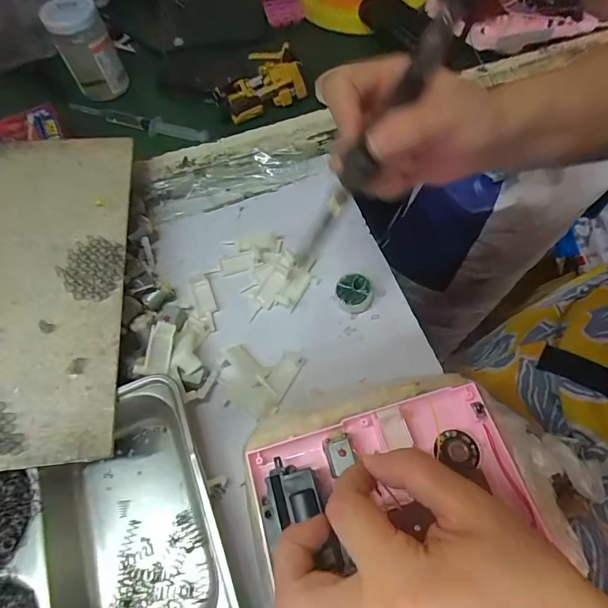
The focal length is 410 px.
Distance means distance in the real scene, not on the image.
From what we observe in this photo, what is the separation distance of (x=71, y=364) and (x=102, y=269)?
8.0 cm

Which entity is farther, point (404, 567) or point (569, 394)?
point (569, 394)

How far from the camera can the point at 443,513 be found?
184 millimetres

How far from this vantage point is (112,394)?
294 millimetres

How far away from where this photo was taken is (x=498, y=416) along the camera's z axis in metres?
0.277

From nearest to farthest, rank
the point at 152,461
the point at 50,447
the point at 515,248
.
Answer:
the point at 50,447 → the point at 152,461 → the point at 515,248

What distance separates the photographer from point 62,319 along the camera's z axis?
0.314 meters

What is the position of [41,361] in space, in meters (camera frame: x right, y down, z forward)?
(-0.192, 0.042, 0.298)

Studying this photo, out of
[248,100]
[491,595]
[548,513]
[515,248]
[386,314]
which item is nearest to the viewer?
[491,595]

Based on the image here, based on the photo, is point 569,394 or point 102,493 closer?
point 102,493

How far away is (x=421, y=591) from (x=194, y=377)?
0.224m

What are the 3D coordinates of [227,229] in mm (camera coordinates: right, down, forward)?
(-79, -76, 417)

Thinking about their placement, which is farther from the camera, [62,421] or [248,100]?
[248,100]

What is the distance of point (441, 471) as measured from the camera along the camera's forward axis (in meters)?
0.199

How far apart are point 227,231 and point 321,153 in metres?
0.142

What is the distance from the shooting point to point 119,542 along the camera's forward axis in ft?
0.936

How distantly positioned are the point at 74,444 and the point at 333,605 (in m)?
0.202

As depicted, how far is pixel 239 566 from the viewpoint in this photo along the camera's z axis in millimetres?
278

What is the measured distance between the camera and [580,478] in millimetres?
254

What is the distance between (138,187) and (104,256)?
0.405 feet

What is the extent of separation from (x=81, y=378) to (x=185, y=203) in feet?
0.710

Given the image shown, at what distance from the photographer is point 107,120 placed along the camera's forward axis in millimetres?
501

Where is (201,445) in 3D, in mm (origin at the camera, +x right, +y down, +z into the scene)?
(-82, 113, 325)
